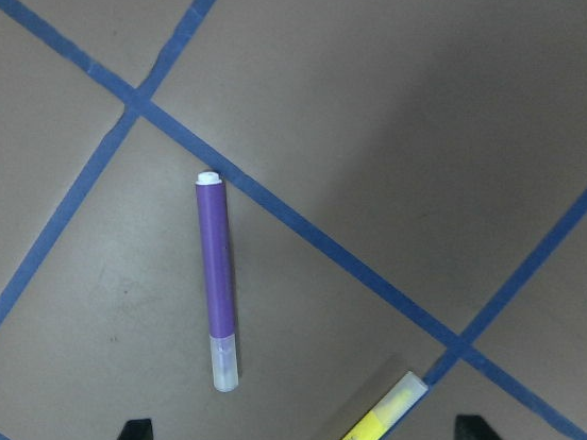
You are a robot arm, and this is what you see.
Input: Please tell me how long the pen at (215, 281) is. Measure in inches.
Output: Around 5.4 in.
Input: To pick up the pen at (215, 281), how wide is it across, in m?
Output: Around 0.018 m.
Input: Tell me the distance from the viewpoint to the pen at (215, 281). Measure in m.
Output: Around 0.293 m.
